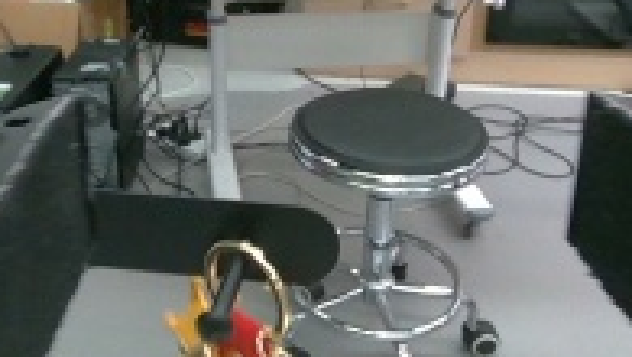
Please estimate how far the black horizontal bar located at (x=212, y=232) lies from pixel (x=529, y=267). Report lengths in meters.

~1.516 meters

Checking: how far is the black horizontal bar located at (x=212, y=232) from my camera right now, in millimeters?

~194 millimeters

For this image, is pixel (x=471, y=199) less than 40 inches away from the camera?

no

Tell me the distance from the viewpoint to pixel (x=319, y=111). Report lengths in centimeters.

~117.4 centimeters

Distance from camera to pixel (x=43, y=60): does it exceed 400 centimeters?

no

